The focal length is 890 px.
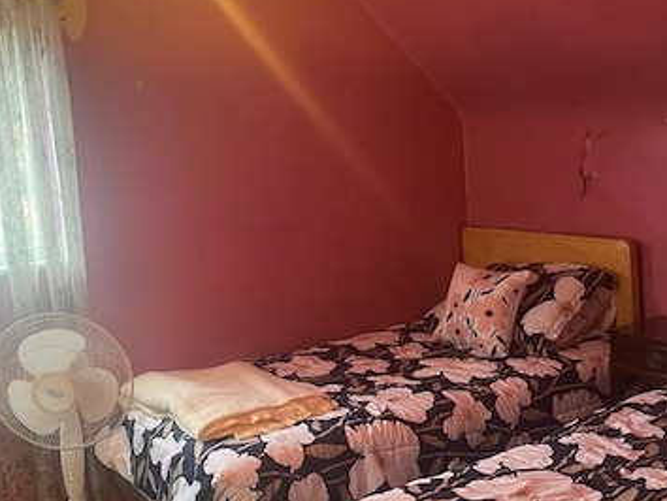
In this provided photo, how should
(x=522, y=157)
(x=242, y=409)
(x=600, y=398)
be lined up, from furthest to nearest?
(x=522, y=157)
(x=600, y=398)
(x=242, y=409)

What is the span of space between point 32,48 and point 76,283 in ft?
2.83

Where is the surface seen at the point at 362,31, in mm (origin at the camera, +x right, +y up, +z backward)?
(133, 1004, -4060)

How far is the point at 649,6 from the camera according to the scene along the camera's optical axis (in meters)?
3.13

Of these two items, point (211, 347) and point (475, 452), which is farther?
point (211, 347)

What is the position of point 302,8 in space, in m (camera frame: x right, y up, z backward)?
(-0.14, 1.06, -3.86)

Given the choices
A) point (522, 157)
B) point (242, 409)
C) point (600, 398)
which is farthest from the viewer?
point (522, 157)

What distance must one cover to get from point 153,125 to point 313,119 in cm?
79

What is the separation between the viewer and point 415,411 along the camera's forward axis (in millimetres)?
3052

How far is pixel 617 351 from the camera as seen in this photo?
11.6ft

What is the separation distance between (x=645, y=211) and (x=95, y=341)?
2319mm

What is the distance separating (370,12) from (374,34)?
10cm

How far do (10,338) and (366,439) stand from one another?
1.15 meters

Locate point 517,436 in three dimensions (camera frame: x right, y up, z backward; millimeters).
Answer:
(650, -657, -3240)

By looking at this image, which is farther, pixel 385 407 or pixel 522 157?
pixel 522 157

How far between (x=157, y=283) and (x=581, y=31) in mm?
1916

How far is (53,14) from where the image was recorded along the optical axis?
3126 mm

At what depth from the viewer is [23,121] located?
3.09 m

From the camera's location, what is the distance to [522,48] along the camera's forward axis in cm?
371

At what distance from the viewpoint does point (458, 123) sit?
4454mm

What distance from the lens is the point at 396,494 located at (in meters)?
2.45

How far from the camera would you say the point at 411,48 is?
4146 millimetres
